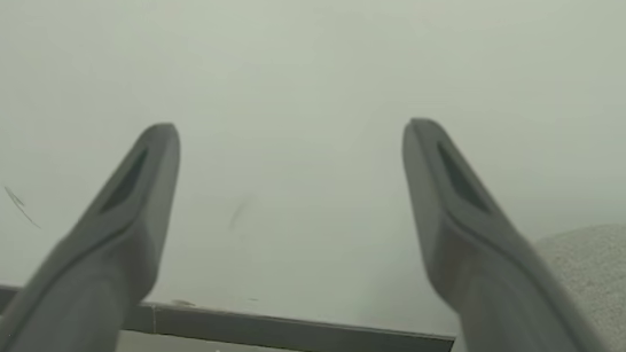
Query: Camera-wise, the dark baseboard near column 261, row 328 or the point at column 341, row 4, which is closer?
Result: the point at column 341, row 4
Query: Camera-wise, the point at column 38, row 36 or the point at column 56, row 196, which is closer?
Result: the point at column 38, row 36
Query: Camera-wise, the point at column 588, row 223 or the point at column 526, row 45, which is closer?
Result: the point at column 526, row 45
